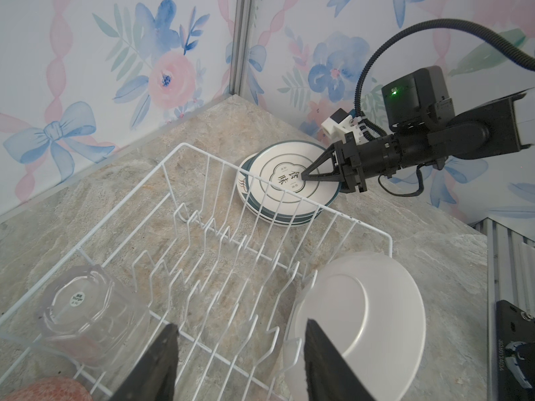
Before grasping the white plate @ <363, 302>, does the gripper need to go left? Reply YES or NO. NO
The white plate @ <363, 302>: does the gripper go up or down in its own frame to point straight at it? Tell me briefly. Move down.
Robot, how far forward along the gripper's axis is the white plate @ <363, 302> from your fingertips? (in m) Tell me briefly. 0.094 m along the approach axis.
